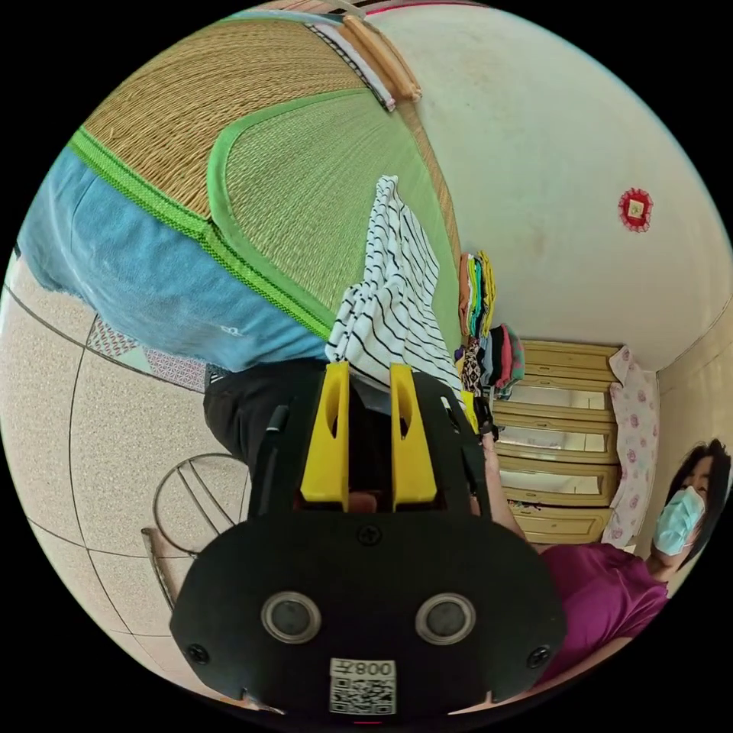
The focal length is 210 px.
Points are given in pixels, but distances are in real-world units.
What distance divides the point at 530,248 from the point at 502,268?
0.718ft

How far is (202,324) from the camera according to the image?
142 millimetres

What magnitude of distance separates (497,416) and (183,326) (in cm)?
196.2

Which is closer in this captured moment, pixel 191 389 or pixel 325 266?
pixel 325 266

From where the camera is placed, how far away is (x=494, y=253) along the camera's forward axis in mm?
969

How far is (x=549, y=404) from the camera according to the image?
1362 millimetres

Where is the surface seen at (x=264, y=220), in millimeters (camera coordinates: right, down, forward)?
(-76, -111, 122)

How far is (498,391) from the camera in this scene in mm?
1541

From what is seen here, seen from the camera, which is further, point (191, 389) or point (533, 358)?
point (533, 358)

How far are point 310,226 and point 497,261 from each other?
4.139 feet

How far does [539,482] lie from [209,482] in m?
2.004

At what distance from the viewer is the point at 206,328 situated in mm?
151

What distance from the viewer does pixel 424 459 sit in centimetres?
7.2

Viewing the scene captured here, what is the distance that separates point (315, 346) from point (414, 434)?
15.3cm

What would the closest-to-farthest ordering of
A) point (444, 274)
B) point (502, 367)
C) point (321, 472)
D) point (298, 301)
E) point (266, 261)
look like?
point (321, 472) → point (266, 261) → point (298, 301) → point (444, 274) → point (502, 367)

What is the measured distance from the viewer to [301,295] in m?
0.162

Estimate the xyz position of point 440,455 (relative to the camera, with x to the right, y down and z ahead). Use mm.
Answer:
(26, 30, 73)

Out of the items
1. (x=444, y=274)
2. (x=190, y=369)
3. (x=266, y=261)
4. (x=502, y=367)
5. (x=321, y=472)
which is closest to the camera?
(x=321, y=472)

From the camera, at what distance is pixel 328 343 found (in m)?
0.184

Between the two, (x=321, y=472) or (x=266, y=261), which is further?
(x=266, y=261)

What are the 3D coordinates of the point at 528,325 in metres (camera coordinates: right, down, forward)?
(1.293, -0.381, 1.438)

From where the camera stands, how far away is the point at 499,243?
35.24 inches

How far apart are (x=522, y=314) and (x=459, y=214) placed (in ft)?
3.132
